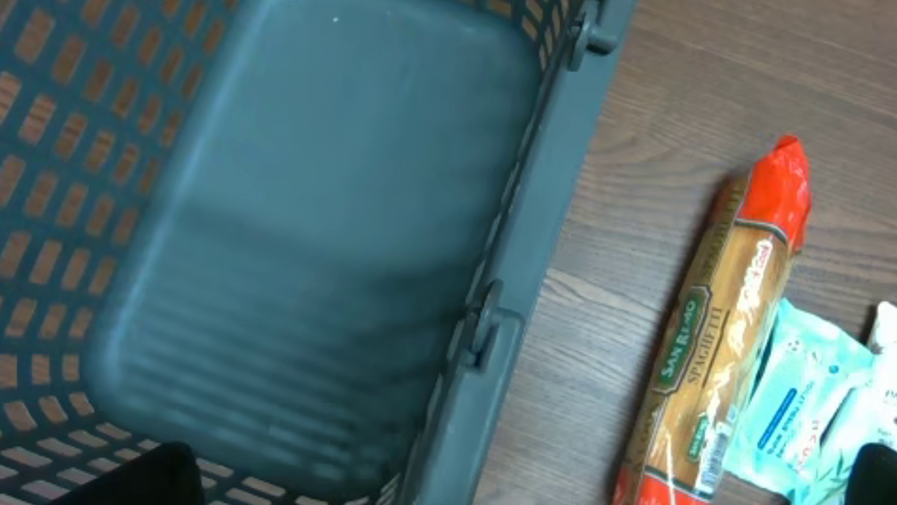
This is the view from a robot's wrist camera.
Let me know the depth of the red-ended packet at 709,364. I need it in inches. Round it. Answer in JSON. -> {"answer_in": 16}
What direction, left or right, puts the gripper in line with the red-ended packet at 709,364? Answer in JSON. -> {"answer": "right"}
